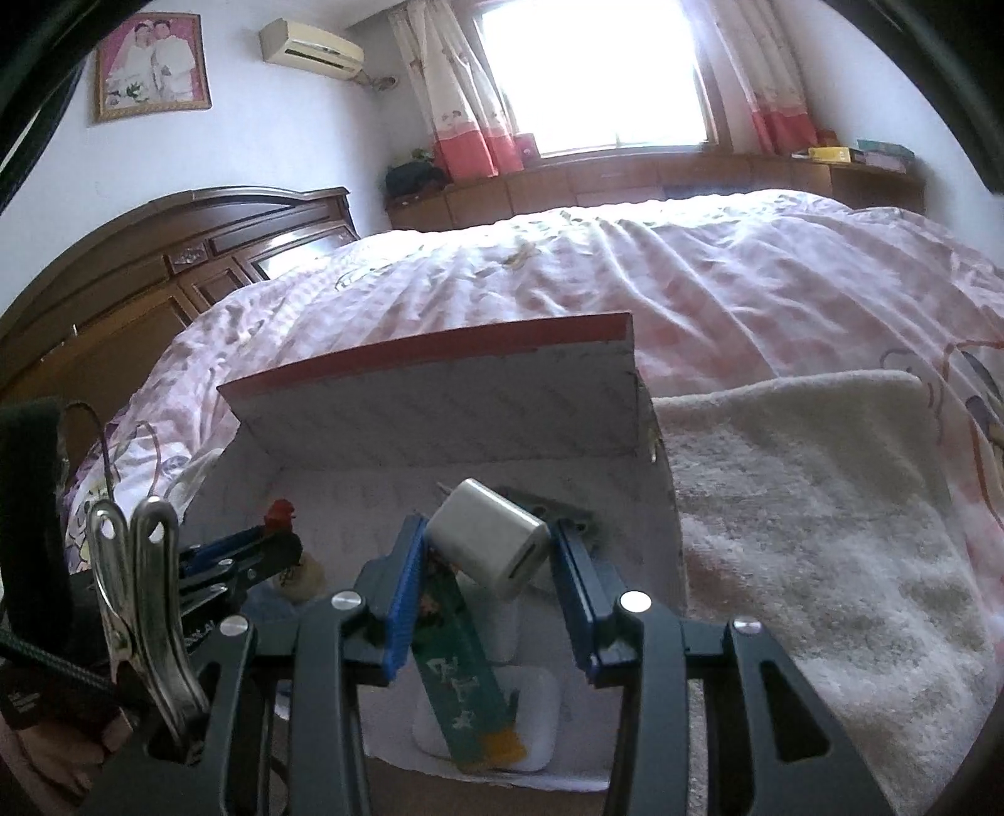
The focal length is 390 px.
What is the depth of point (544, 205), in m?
1.92
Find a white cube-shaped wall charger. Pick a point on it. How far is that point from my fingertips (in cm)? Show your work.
Where the fingertips would meet: at (489, 536), depth ≈ 12.9 cm
White cube-shaped wall charger: at (490, 543), depth ≈ 10.2 cm
Forward = object depth − fingertip depth = 10.2 − 12.9 = -2.7 cm
Right of the fingertips ≈ 0.0 cm
Down from the fingertips ≈ -0.5 cm
Distance = √(forward² + right² + down²) = √((-2.7)² + 0.0² + (-0.5)²) = 2.7 cm
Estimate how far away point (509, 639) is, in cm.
12.5
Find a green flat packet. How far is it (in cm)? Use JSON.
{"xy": [468, 703], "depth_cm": 9.9}
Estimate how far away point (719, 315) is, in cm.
24.8
